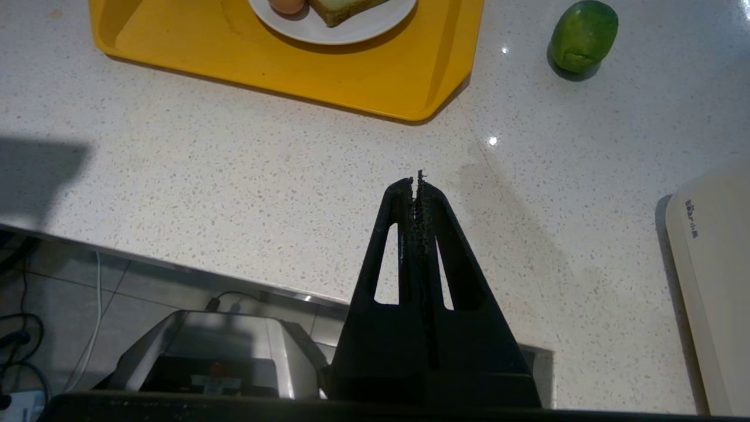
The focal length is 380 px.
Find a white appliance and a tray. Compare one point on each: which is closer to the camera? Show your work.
White appliance: pixel (709, 204), depth ≈ 29.7 cm
Tray: pixel (391, 75), depth ≈ 41.2 cm
Compare the depths: 29.7 < 41.2
Closer: white appliance
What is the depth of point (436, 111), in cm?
37.9
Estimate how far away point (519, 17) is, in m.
0.446
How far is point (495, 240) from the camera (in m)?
0.345
